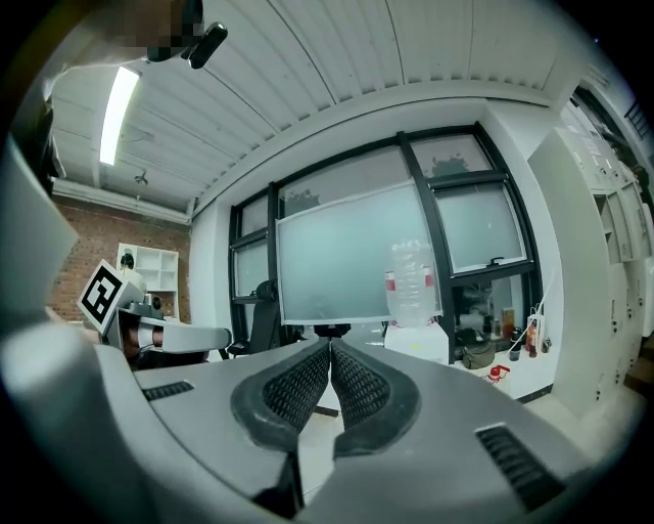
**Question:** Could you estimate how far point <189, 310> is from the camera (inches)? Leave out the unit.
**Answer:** 88

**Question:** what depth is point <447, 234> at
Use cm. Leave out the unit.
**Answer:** 114

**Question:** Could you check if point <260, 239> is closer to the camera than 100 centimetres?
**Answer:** No

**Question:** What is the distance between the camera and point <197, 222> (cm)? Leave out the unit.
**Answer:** 239

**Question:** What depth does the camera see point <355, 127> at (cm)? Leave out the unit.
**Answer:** 129

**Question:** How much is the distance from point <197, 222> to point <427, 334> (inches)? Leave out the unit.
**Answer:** 143

